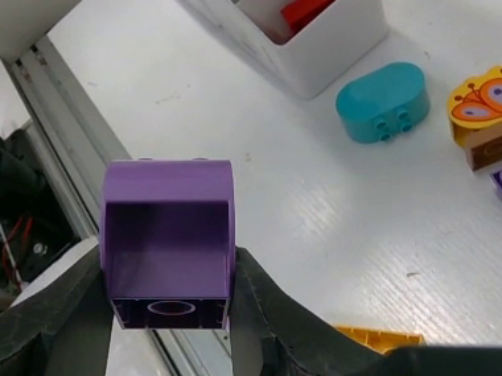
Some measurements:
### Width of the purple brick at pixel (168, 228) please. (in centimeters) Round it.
3

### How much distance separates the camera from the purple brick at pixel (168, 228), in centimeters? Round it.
13

